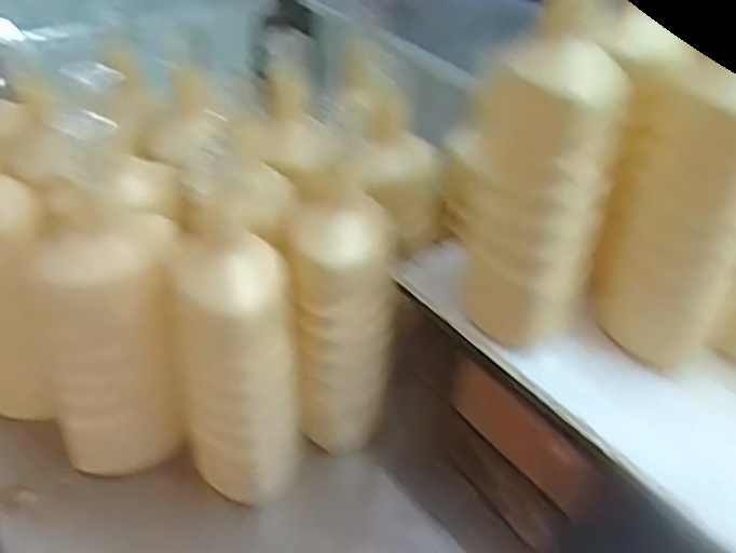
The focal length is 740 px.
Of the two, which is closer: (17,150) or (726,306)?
(726,306)

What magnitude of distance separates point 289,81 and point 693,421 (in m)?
0.385

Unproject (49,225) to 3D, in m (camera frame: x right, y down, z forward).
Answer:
(-0.210, -0.034, 0.484)

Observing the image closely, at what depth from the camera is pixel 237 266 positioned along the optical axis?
17.07 inches

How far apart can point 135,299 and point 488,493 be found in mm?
262

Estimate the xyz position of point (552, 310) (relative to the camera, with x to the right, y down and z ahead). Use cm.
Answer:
(11.6, 2.1, 46.3)

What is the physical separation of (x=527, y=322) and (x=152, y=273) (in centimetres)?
23.4

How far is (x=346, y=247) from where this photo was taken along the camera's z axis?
0.487 m

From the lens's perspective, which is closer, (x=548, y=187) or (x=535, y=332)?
(x=548, y=187)

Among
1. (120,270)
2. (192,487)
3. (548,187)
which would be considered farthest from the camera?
(192,487)

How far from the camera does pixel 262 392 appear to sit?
1.538 feet

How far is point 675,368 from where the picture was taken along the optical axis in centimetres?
47.2

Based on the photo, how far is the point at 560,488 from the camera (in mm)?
441

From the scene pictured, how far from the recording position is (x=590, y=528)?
486mm

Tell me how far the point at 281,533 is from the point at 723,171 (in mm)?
359

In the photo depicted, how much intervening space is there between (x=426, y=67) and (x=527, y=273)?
18.8 cm

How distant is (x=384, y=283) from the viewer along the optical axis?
0.515m

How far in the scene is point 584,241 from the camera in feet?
1.446

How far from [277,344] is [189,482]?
15.1cm

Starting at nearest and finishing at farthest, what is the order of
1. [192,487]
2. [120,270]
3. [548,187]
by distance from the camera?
[548,187] → [120,270] → [192,487]

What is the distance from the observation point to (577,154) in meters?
0.404

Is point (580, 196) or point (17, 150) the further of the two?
point (17, 150)

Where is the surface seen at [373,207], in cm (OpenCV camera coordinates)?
(0.4, -4.6, 49.8)
